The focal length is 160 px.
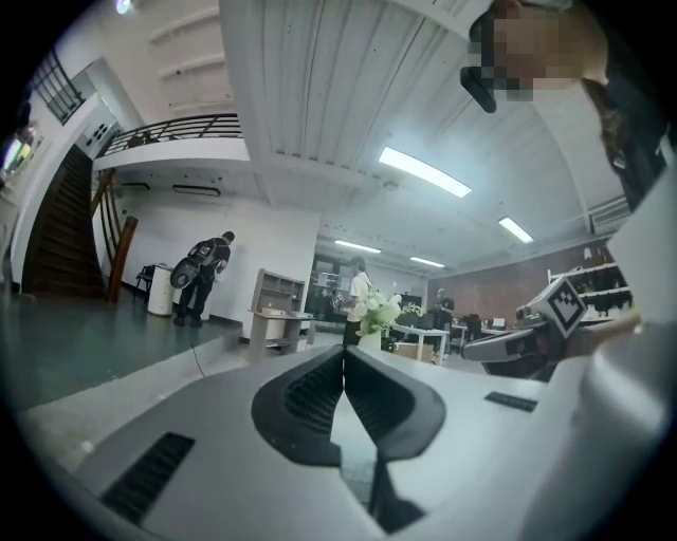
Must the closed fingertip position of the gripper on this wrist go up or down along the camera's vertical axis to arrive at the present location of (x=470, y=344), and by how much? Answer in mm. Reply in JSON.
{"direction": "down", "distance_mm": 48}

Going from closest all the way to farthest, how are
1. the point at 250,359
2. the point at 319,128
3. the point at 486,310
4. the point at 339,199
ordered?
the point at 319,128, the point at 250,359, the point at 339,199, the point at 486,310

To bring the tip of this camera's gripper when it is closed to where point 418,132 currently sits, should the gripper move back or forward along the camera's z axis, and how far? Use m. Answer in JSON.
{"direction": "forward", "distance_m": 1.231}

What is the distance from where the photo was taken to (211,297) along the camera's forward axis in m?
2.347

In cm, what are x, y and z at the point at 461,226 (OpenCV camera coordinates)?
(253.3, -91.4, 282.3)

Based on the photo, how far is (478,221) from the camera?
251.3 centimetres

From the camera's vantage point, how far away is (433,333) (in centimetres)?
225.7

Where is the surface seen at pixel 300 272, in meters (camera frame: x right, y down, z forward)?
(-0.796, 0.040, 3.127)

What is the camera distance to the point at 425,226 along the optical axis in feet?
10.429

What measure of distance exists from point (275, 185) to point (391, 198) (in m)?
2.084

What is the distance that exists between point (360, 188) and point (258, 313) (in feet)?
7.678

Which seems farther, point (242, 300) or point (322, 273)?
point (322, 273)

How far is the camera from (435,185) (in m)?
2.051

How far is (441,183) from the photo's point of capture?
1540mm

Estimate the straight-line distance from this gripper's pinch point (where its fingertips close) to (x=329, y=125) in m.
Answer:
2.214

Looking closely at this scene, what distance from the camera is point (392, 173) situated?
6.745 feet

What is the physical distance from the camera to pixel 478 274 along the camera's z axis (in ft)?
12.137

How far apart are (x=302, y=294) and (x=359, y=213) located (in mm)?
2002

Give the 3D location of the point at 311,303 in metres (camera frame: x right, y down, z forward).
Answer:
(-0.799, 0.922, 4.257)

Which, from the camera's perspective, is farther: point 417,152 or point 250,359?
point 250,359

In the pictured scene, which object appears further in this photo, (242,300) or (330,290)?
(330,290)

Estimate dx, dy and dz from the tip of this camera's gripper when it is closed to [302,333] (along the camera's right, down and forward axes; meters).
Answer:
(-0.646, 0.990, 2.372)

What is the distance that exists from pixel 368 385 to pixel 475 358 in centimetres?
18.7

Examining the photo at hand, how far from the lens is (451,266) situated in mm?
4410

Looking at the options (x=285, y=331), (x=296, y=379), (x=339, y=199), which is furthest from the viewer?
(x=339, y=199)

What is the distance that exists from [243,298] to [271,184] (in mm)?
2112

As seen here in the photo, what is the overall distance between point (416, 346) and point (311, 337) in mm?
2140
